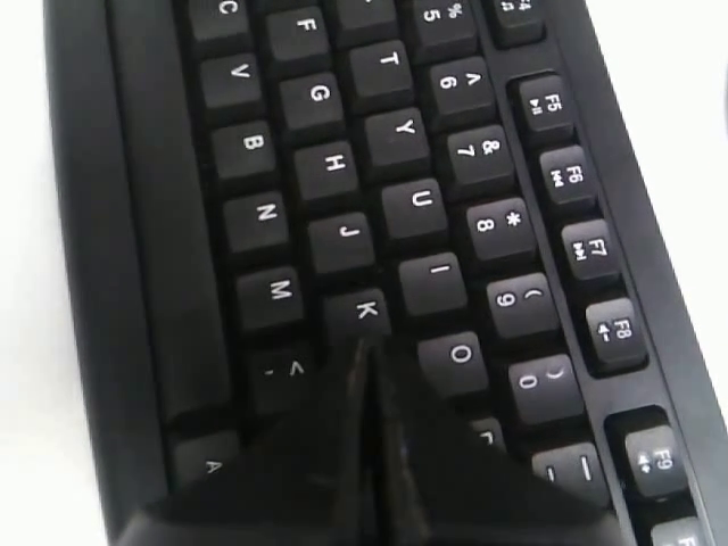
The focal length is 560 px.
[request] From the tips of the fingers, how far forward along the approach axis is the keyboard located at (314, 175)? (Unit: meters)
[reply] 0.036
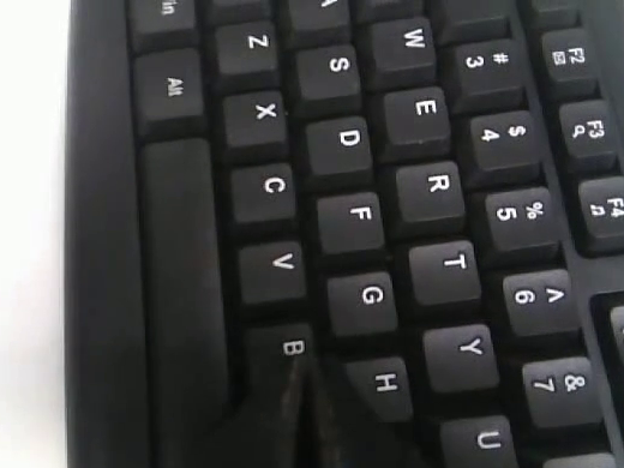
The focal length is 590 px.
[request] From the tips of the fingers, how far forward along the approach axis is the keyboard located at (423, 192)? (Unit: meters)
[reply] 0.032
